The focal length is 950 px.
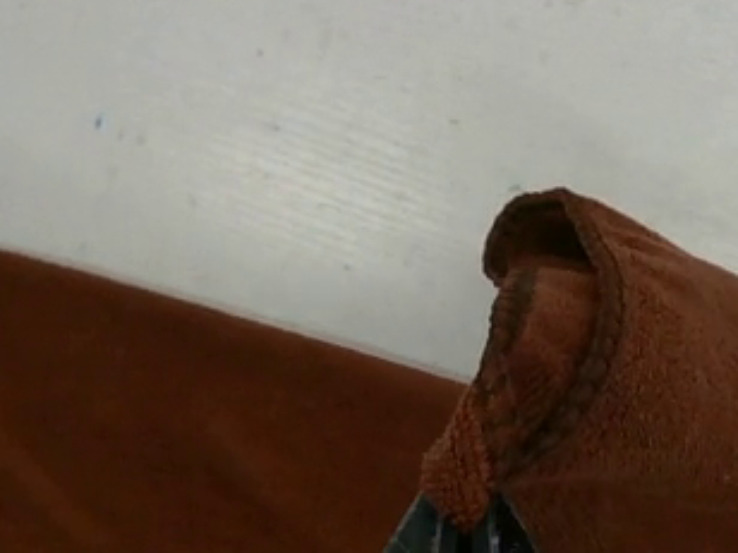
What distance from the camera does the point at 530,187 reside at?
1.073 feet

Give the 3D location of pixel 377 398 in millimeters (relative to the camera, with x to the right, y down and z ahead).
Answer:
(3, 43, 329)

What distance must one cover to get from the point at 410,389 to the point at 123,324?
0.11m

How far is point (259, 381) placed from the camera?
1.119ft

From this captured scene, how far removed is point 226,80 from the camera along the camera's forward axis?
0.36 metres

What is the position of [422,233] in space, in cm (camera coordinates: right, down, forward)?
(2.0, -1.5, 33.6)

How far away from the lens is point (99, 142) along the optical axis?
1.217 feet

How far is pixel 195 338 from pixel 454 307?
9.5 centimetres

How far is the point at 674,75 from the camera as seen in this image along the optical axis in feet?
1.04

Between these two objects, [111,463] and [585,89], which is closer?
[585,89]

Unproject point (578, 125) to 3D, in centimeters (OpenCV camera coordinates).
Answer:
(7.2, -5.1, 32.5)

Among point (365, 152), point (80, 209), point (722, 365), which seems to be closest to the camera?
point (722, 365)

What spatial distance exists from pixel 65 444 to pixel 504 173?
0.621 feet

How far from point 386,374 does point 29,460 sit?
5.56 inches

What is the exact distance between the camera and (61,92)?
0.38 meters

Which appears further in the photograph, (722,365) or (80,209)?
(80,209)

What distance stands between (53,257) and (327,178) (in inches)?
4.33

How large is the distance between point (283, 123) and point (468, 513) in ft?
0.81

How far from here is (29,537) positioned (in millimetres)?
358

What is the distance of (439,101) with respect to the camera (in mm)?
338

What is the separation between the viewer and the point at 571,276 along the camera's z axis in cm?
16.1

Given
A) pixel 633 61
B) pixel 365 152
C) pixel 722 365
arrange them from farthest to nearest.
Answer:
pixel 365 152 → pixel 633 61 → pixel 722 365
